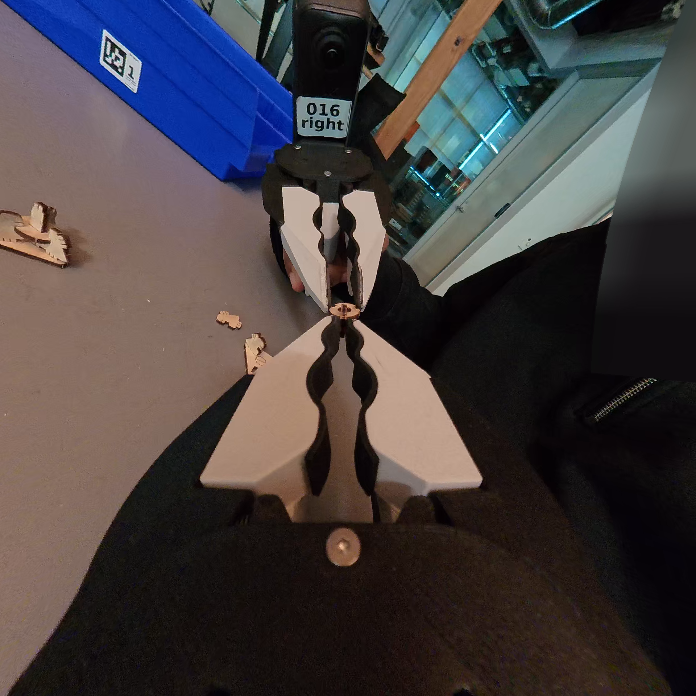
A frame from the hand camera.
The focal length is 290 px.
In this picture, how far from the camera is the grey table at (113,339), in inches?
5.9
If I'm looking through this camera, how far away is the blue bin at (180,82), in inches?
11.6
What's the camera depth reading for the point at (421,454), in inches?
2.8
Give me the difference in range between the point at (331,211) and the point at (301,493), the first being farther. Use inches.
6.1
